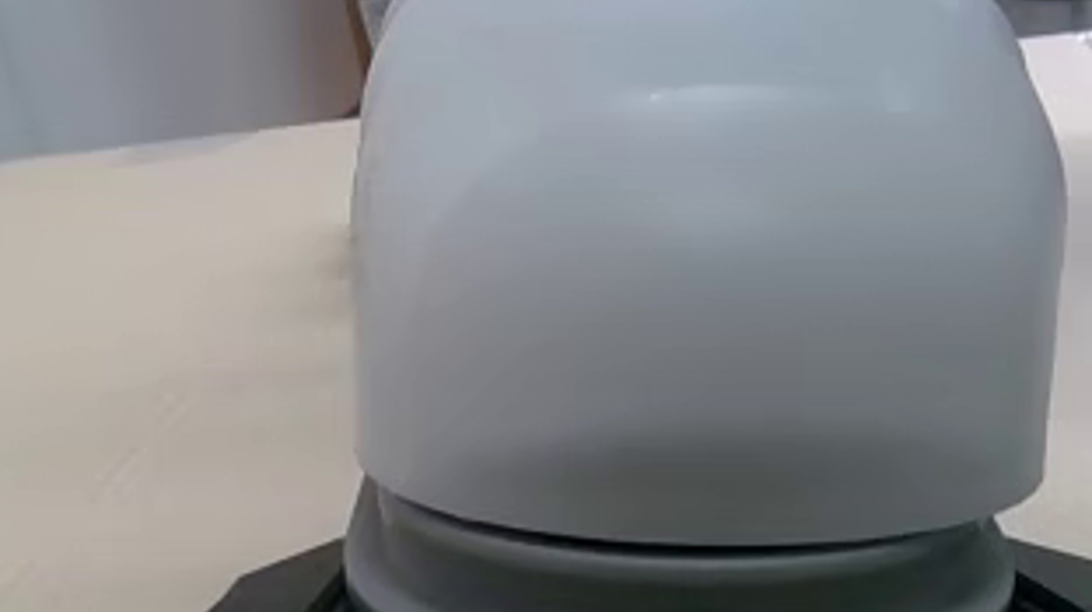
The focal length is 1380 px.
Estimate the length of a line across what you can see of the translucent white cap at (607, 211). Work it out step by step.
Actual span ≈ 3.9 cm
Edge pixels: (355, 211), (1062, 211)
Span in pixels = 1062 − 355 = 707 px
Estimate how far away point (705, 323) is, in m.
0.07
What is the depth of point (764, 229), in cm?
6.8
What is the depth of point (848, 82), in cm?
7.1
